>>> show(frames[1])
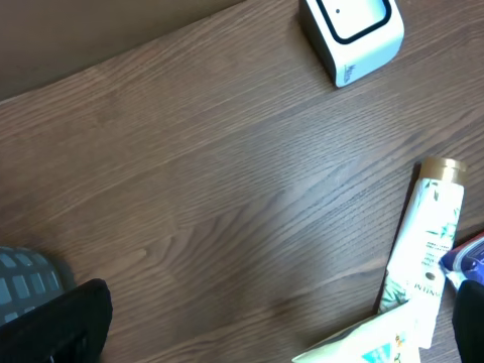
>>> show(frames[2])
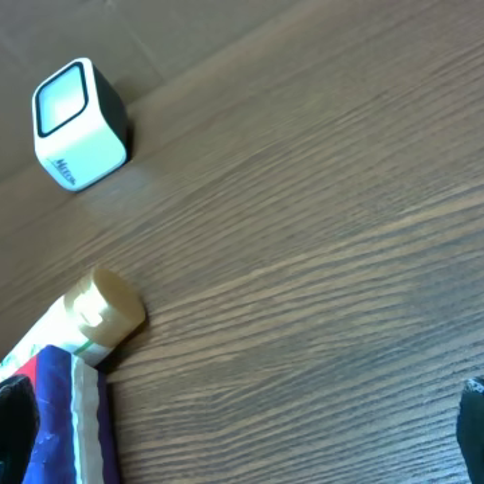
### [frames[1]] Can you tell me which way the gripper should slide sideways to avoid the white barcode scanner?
Left

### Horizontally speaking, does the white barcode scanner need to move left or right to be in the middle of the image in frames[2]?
Right

